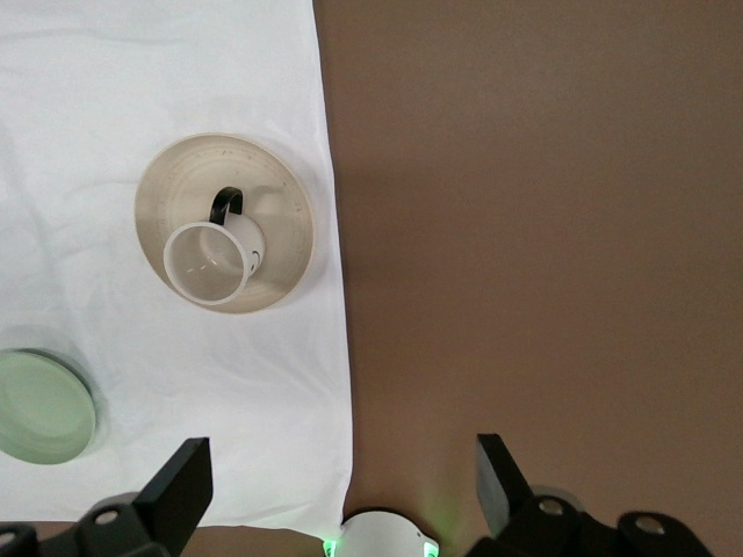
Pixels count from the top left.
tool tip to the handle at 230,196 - 0.402 metres
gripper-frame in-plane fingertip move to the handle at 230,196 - 0.147 metres to the left, 0.113 metres up
